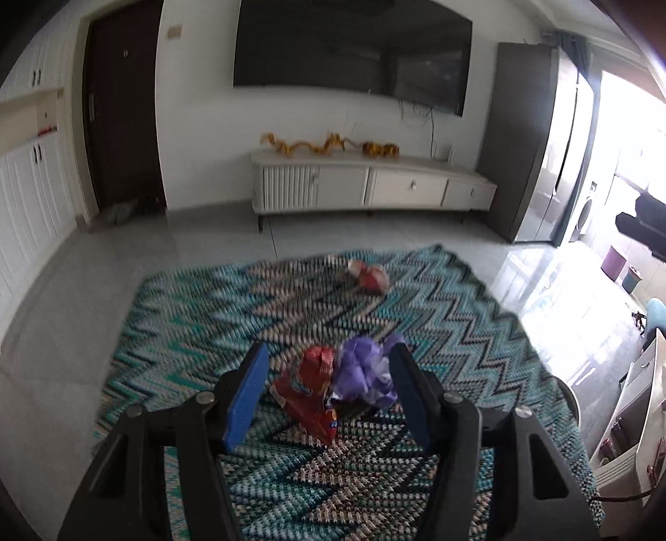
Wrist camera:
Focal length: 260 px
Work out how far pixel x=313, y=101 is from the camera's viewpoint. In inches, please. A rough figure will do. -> 47
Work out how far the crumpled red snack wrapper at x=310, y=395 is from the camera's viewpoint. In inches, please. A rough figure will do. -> 7
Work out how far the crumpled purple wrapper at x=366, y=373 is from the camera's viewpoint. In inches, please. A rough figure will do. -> 8
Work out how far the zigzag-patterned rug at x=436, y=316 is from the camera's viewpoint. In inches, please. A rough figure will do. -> 13
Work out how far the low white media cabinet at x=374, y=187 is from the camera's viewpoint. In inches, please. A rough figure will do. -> 55
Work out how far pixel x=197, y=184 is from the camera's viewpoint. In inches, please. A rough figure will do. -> 52
